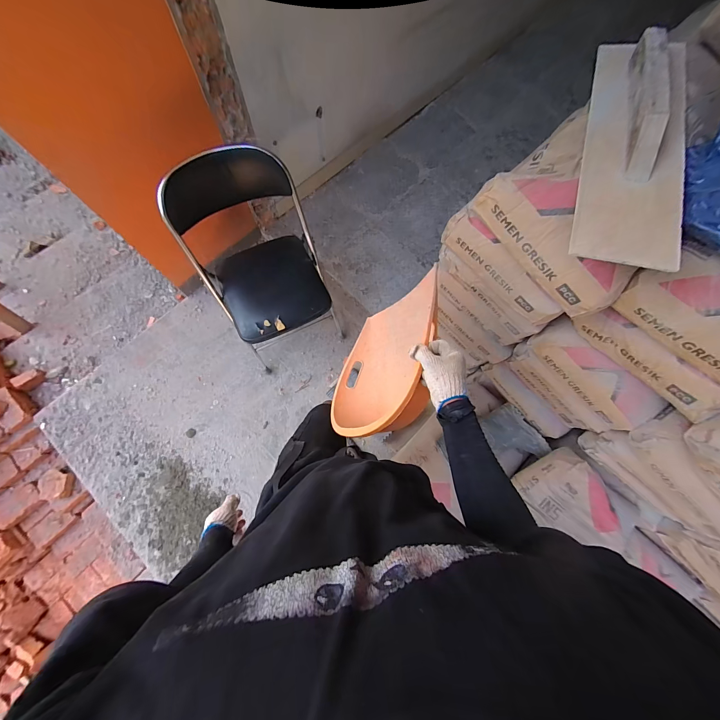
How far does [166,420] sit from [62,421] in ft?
1.713

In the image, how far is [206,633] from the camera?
0.192 meters

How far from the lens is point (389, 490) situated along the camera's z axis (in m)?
0.388

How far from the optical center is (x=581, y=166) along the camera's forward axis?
22.37 inches

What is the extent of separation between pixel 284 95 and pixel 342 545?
1645 mm

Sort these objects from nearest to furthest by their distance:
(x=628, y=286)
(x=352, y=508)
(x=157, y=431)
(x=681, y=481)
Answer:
(x=352, y=508)
(x=628, y=286)
(x=681, y=481)
(x=157, y=431)

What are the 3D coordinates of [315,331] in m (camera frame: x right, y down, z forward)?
(-0.238, -0.156, 1.657)

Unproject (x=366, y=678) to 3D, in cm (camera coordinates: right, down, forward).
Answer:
(0.3, 16.4, 15.8)

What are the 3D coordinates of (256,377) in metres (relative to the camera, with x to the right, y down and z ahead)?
(-0.537, 0.092, 1.586)

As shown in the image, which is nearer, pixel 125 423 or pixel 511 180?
pixel 511 180

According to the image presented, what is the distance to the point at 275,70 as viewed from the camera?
3.849ft

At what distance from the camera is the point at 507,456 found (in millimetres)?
1310

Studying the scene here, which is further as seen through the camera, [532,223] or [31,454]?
[31,454]

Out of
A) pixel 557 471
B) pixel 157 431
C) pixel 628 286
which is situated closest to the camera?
pixel 628 286

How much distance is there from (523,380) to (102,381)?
6.539 ft

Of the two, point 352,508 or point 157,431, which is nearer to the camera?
point 352,508

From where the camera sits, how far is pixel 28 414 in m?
1.588

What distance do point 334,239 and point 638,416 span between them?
156.5cm

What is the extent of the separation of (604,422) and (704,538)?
513mm

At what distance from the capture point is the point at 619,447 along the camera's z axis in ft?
3.024

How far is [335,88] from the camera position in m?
1.483

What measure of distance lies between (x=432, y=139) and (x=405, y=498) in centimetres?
244.1

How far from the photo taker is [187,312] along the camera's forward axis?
5.495ft
